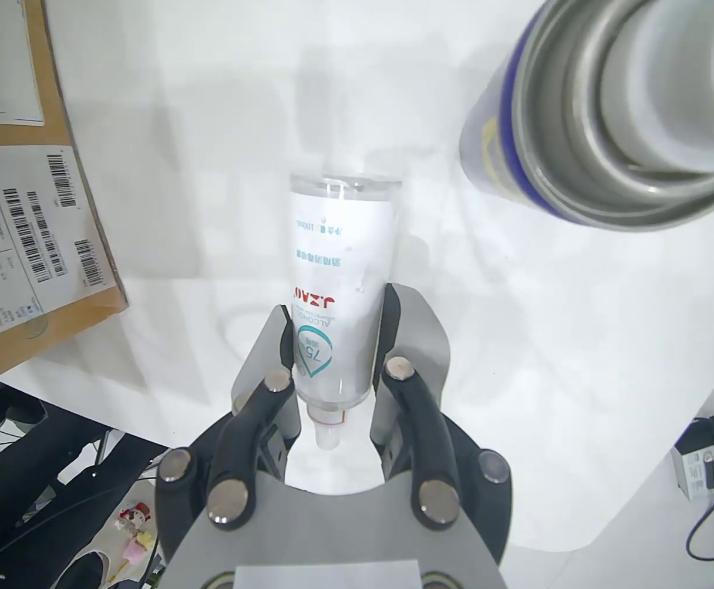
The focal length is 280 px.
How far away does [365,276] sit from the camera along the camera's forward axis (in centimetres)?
9.6

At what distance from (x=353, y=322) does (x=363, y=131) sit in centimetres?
8.8

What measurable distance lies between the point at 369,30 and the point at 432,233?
0.090 metres

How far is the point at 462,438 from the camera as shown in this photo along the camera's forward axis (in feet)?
0.252

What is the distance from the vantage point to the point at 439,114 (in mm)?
117

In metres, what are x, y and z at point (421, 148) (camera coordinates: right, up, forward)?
(0.028, 0.064, 0.124)

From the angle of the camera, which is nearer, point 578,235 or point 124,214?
point 578,235

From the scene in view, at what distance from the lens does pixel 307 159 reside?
0.138m

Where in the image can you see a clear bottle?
[341,243]

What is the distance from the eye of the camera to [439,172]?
12.6 cm

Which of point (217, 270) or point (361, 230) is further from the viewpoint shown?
point (217, 270)

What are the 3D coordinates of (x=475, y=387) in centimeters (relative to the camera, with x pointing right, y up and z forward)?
(7.0, -5.6, 16.8)

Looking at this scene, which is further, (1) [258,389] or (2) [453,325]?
(2) [453,325]

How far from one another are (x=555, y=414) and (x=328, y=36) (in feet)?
0.735

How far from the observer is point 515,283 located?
5.43 inches

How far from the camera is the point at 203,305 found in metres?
0.196

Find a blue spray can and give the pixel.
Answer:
[595,113]

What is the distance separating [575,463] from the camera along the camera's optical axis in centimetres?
17.1
